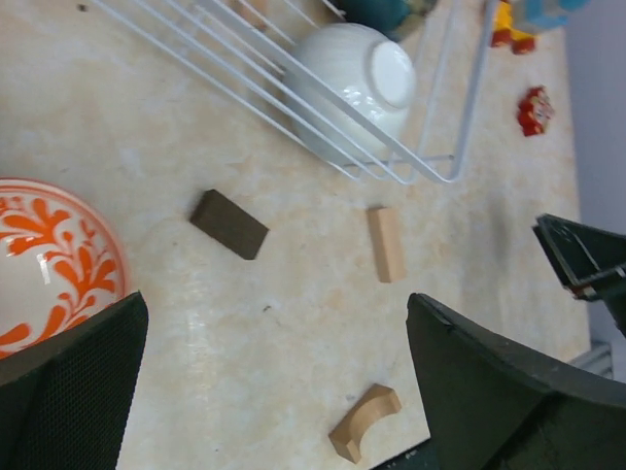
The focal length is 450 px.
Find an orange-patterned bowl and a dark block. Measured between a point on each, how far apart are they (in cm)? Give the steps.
Orange-patterned bowl: pixel (1, 268), depth ~ 25.9 cm
Dark block: pixel (219, 216), depth ~ 34.4 cm
Gap in the image plane ~ 12.3 cm
Depth gap = 34.4 - 25.9 = 8.5 cm
Distance = sqrt(gap in the image plane**2 + depth gap**2) = sqrt(12.3**2 + 8.5**2) = 15.0 cm
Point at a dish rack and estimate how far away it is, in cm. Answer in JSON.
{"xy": [192, 28], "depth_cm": 35.2}
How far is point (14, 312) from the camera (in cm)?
26.1
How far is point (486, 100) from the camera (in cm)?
58.8
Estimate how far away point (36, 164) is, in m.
0.286
